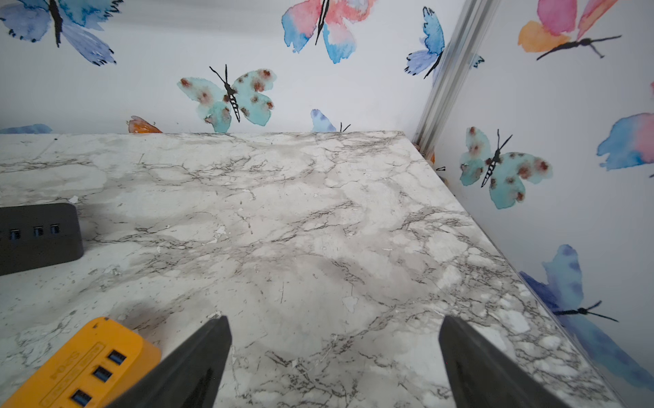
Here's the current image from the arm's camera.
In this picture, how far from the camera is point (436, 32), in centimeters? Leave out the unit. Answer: 37.9
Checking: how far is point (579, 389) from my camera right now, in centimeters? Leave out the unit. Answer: 20.3
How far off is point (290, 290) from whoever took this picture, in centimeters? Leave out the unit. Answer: 23.2
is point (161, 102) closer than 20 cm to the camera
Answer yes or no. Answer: No.
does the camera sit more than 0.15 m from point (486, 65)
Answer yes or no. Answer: Yes.
